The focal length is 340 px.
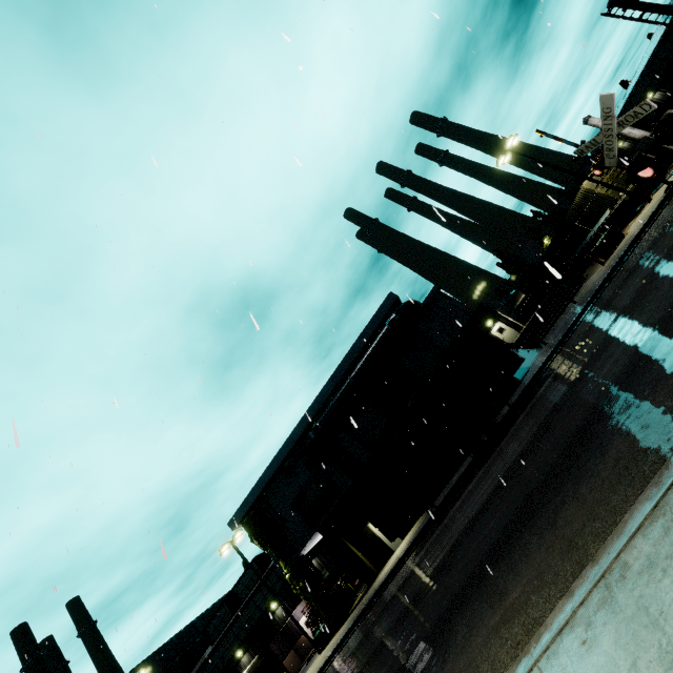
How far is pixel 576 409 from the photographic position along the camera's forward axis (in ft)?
29.2

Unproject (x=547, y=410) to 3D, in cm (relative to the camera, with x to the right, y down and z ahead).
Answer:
(732, 257, 1168)

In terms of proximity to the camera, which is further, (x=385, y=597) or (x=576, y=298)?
(x=576, y=298)

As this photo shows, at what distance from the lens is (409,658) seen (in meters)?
8.04

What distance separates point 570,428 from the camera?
8383 millimetres

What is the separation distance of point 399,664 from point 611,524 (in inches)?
287

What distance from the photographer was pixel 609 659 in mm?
2855

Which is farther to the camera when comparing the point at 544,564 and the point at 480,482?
the point at 480,482

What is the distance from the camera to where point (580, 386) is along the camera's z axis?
9.93 m

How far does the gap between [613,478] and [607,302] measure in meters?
12.6

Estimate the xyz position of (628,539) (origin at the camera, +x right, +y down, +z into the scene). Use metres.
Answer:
(3.08, 2.15, 3.56)

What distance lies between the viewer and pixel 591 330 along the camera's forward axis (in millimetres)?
13695

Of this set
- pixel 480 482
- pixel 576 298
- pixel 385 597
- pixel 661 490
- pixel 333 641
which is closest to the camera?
pixel 661 490

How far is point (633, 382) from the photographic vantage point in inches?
268

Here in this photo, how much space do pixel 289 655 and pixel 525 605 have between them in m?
40.5

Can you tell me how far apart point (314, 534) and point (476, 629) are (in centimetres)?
2166

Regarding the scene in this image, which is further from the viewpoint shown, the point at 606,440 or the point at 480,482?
the point at 480,482

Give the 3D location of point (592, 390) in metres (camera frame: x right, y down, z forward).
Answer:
(6.65, 1.41, 8.74)

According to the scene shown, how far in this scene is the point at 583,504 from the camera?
18.0 feet

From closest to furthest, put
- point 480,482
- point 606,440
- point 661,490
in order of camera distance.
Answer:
1. point 661,490
2. point 606,440
3. point 480,482

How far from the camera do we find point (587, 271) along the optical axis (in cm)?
3225

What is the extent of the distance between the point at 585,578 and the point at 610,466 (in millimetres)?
2507

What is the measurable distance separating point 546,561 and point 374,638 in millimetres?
10926
